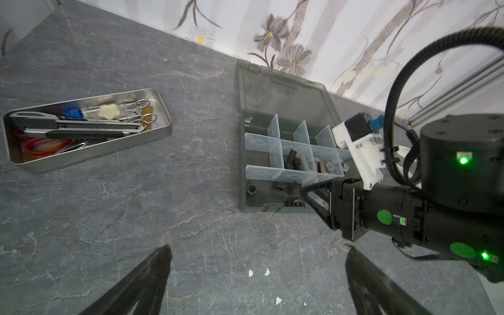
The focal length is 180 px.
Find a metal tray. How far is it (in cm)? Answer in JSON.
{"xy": [93, 149], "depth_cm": 26.6}
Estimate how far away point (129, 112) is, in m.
0.322
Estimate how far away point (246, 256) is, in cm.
29.5
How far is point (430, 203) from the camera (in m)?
0.168
